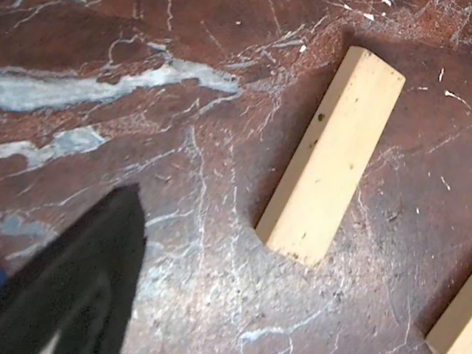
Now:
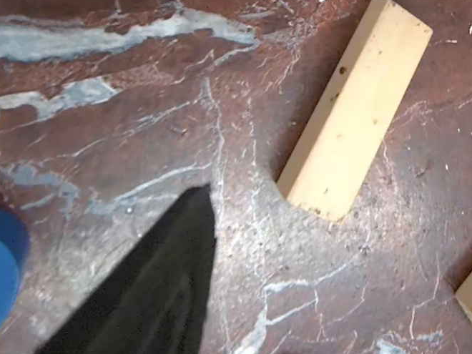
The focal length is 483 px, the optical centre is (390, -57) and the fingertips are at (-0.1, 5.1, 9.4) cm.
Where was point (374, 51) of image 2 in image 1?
[351, 98]
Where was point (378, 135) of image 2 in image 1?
[354, 180]
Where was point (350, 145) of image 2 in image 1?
[327, 190]
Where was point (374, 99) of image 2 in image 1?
[350, 144]
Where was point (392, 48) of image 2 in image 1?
[368, 96]
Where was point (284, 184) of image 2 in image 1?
[264, 230]
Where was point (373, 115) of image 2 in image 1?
[349, 160]
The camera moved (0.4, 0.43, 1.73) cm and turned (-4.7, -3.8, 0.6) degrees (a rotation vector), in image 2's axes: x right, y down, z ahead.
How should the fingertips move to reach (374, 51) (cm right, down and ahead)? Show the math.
In image 1: (351, 98)
Lens distortion: small
With the camera's turn undone = (351, 98) rotated by (4.7, 3.8, -0.6) degrees = (385, 55)
Parallax in x = 385 - 374 = 11 px
Pixels from centre = 385 - 390 = -5 px
Depth = (focal length * move right - pixels from centre * move ahead) / parallax = (483 * 0.4 - (-5) * 1.73) / 11 = (193.2 - (-8.65)) / 11 = 201.85 / 11 = 18.3 cm
Right of the camera ≈ -0.6 cm
Down from the camera ≈ 3.8 cm
Offset = (right, down, depth) - fingertips = (-0.6, 3.8, 18.3) - (-0.1, 5.1, 9.4) = (-0.5, -1.3, 8.9) cm
Is that point where the fingertips would close? no
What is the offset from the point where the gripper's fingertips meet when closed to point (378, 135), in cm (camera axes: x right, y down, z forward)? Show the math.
In image 1: (354, 180)
Lens distortion: small
With the camera's turn undone = (354, 180) rotated by (4.7, 3.8, -0.6) degrees = (389, 132)
Parallax in x = 389 - 378 = 11 px
Pixels from centre = 389 - 390 = -1 px
Depth = (focal length * move right - pixels from centre * move ahead) / parallax = (483 * 0.4 - (-1) * 1.73) / 11 = (193.2 - (-1.73)) / 11 = 194.93 / 11 = 17.7 cm
Right of the camera ≈ -0.4 cm
Down from the camera ≈ 6.6 cm
Offset = (right, down, depth) - fingertips = (-0.4, 6.6, 17.7) - (-0.1, 5.1, 9.4) = (-0.3, 1.5, 8.3) cm
Is that point where the fingertips would close? no
